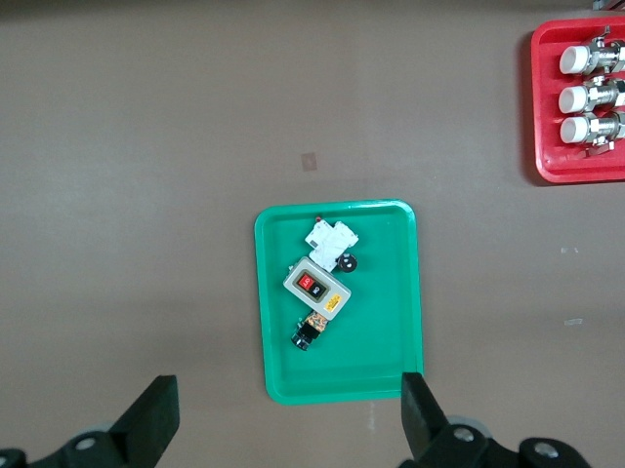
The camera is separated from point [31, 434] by 65.3 cm.
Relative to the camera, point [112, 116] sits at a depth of 62.9 cm.
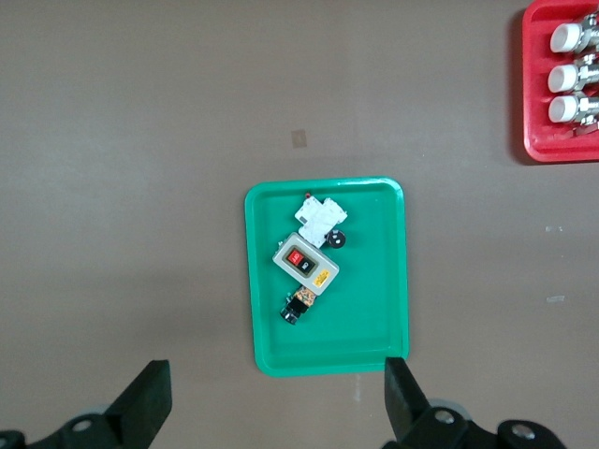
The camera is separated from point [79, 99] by 60.4 cm.
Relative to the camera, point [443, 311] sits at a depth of 64.4 cm.
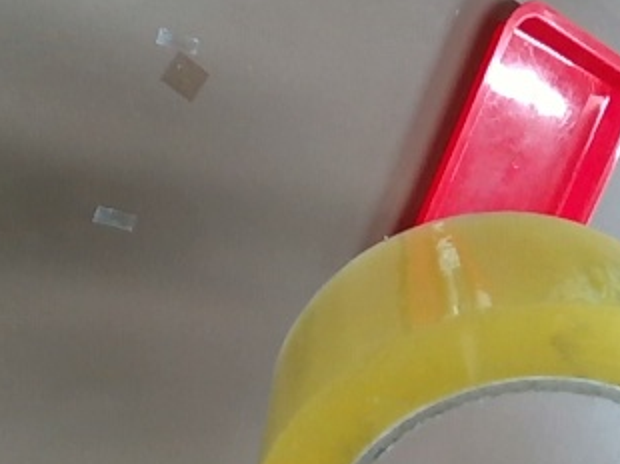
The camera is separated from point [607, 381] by 12.7 cm.
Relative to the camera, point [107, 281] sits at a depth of 58.0 cm.
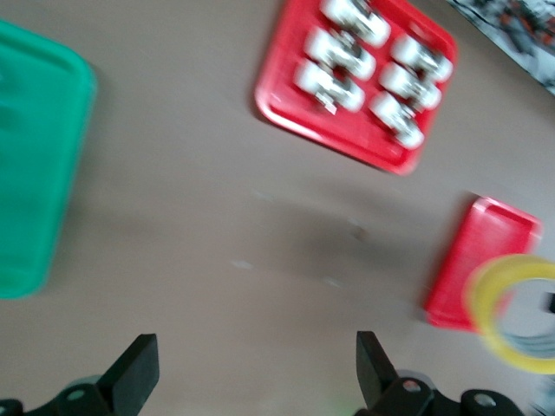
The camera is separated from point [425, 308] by 81.7 cm.
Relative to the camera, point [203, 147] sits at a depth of 51.6 cm.
